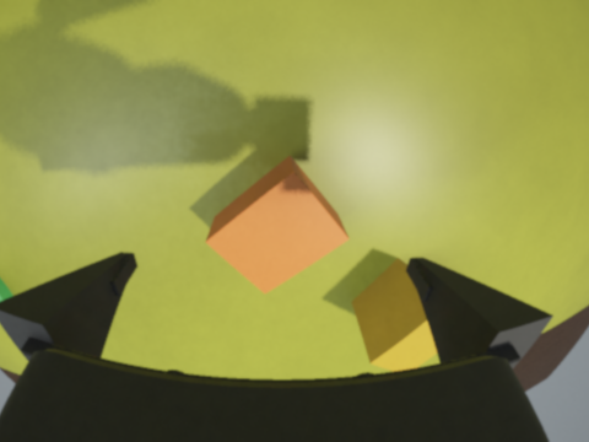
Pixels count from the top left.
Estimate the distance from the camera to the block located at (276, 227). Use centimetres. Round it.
about 15 cm
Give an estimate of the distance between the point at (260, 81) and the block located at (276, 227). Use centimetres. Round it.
about 8 cm
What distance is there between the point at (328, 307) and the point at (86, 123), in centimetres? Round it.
about 23 cm
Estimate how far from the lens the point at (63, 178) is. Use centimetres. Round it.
about 15 cm
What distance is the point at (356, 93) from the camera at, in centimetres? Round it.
about 15 cm
